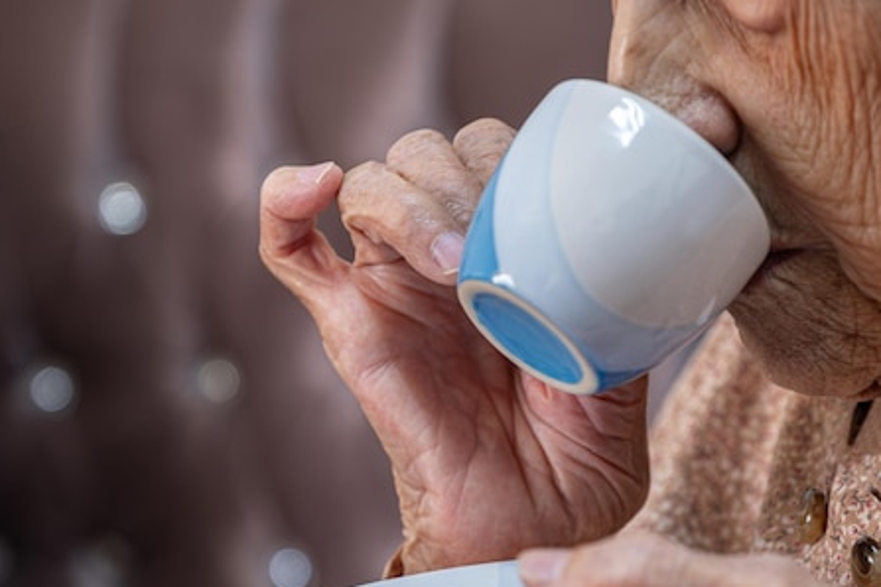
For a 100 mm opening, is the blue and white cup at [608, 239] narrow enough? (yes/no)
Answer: yes
